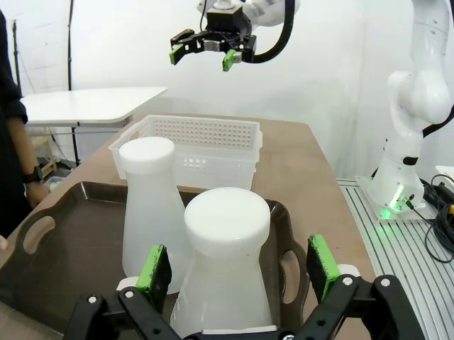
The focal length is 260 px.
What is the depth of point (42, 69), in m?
1.681
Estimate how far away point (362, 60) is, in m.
1.265
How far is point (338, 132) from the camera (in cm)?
151.1
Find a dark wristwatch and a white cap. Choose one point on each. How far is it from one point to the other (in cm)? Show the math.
Dark wristwatch: pixel (37, 176), depth ≈ 53.8 cm
White cap: pixel (147, 155), depth ≈ 20.7 cm
Offset across the image ≈ 42.5 cm
Depth offset = 53.8 − 20.7 = 33.1 cm
Straight-line distance = √(offset across the image² + depth offset²) = √(42.5² + 33.1²) = 53.9 cm
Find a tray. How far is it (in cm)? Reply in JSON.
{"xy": [76, 258], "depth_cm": 30.8}
